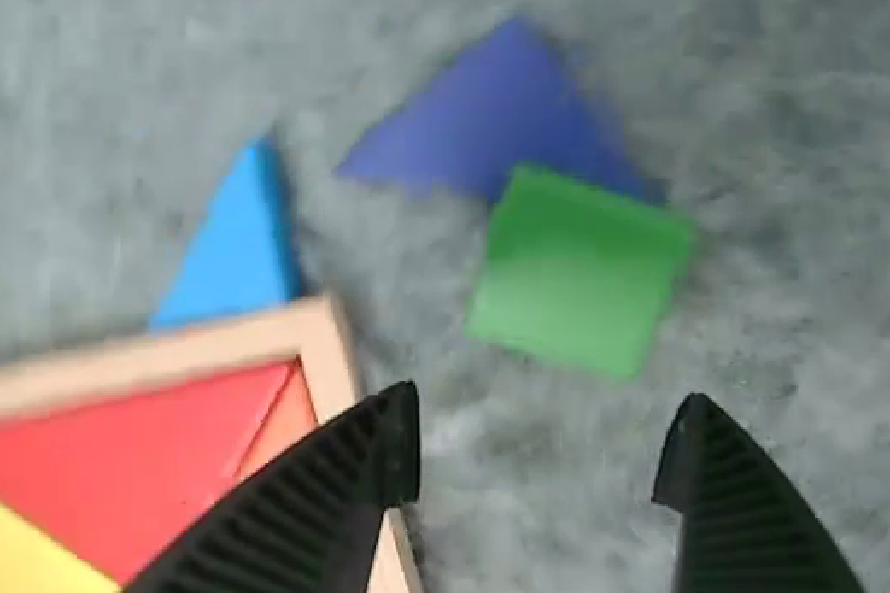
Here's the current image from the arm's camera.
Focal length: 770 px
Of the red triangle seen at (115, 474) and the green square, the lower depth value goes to the green square.
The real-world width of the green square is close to 3.6 cm.
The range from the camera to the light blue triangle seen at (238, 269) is 16.6 cm.
